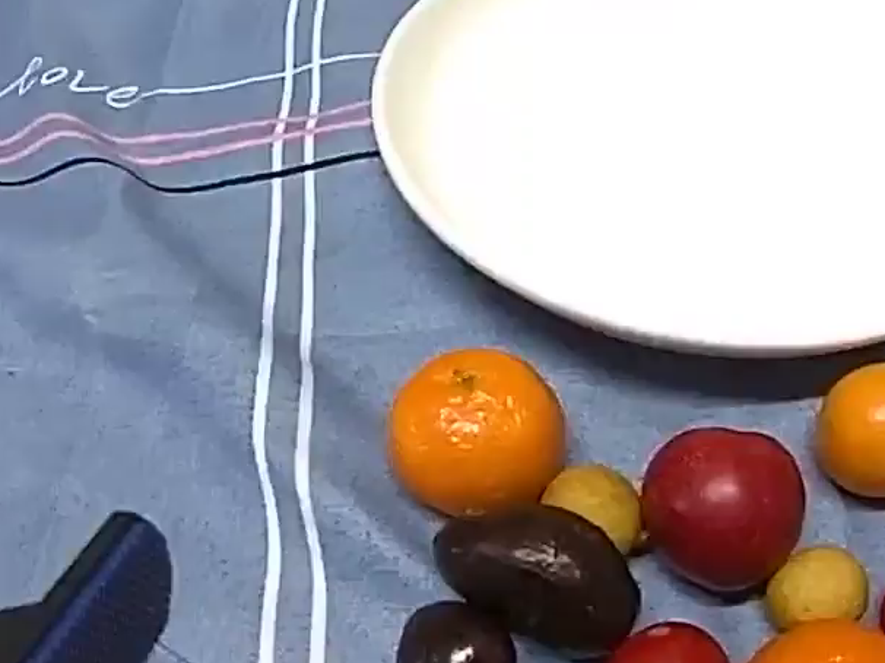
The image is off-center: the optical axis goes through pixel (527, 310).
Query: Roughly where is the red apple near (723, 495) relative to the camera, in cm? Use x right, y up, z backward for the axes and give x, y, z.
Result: (4.5, -5.6, -20.6)
